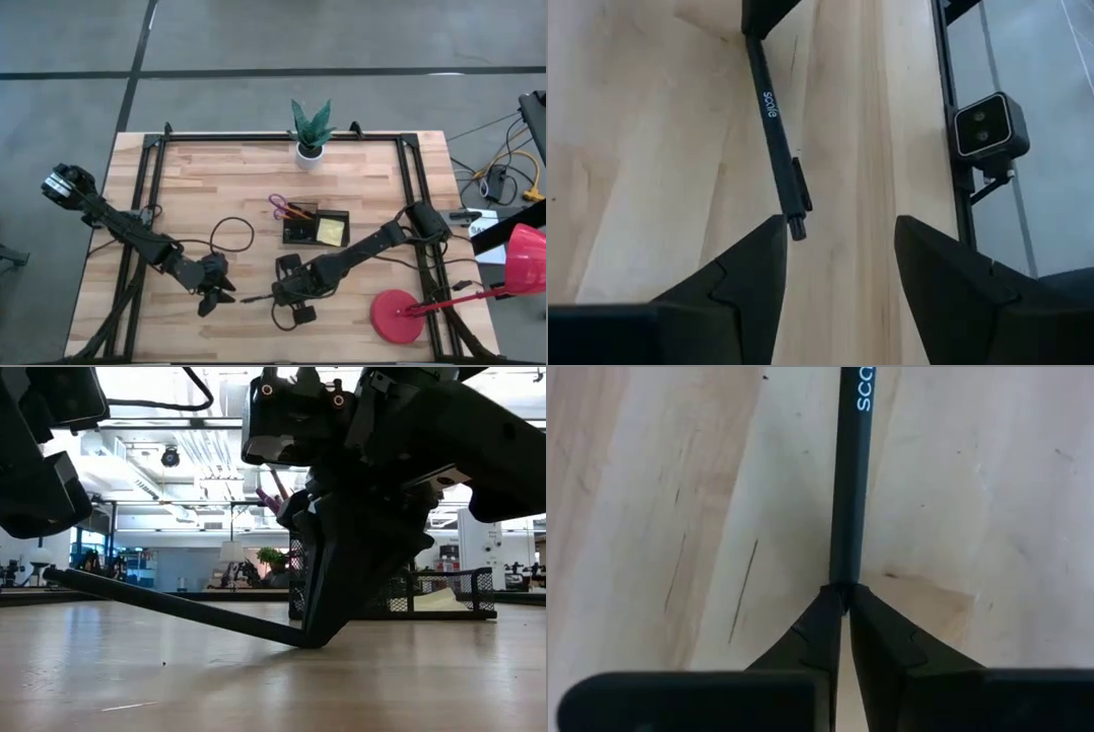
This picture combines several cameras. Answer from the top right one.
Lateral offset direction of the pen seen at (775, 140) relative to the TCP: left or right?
I'd say left.

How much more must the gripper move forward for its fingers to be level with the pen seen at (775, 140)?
I'd say 6.9 centimetres.

